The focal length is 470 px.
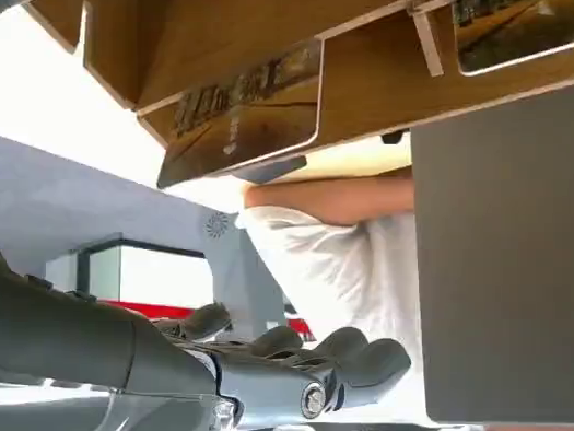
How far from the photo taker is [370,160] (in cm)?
53.3

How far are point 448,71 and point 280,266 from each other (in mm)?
433

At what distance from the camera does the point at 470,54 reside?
109mm

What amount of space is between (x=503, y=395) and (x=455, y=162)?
5.63 inches

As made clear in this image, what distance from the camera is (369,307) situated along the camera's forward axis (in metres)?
0.542

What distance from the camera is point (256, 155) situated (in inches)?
5.05

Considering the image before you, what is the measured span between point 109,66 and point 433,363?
0.217 meters

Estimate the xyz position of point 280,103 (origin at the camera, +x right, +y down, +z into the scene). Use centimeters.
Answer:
(-0.2, -3.2, 13.5)

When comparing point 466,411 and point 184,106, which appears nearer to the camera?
point 184,106

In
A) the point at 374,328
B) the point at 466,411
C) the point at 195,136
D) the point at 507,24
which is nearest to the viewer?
the point at 507,24

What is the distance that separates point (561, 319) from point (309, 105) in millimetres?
189

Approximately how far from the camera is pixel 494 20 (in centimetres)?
11.3

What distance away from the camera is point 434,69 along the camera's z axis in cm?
14.3

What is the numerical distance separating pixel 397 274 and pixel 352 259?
0.181ft

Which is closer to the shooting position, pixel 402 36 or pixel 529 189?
pixel 402 36

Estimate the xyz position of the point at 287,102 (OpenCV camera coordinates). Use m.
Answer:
(0.000, -0.032, 0.134)

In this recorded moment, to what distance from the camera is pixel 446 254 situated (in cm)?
28.3

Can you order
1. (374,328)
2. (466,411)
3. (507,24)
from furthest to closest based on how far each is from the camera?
(374,328) → (466,411) → (507,24)

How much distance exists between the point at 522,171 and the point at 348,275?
29.1 centimetres

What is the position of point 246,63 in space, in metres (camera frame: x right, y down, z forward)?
(-0.013, -0.048, 0.151)

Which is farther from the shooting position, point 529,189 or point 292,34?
point 529,189

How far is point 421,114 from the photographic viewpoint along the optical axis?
0.480 ft

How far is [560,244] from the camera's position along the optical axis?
0.252 meters
